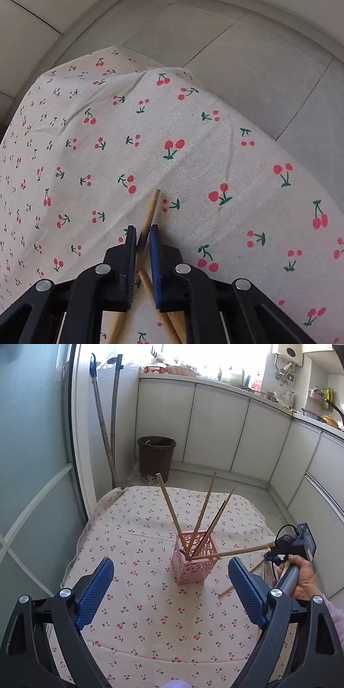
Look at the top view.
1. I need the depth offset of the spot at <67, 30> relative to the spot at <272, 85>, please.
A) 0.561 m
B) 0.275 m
B)
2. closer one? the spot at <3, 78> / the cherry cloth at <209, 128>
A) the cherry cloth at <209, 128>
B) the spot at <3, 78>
A)
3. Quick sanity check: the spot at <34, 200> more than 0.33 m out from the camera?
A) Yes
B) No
B)
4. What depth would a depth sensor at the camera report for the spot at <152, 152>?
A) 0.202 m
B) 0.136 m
B)
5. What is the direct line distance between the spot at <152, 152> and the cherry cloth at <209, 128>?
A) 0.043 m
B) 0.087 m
A)
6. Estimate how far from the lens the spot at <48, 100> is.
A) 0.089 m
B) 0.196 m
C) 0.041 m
B)
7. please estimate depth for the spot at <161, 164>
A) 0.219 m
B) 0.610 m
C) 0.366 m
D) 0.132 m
D)
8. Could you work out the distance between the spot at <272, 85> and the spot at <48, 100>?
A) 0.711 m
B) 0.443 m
B)
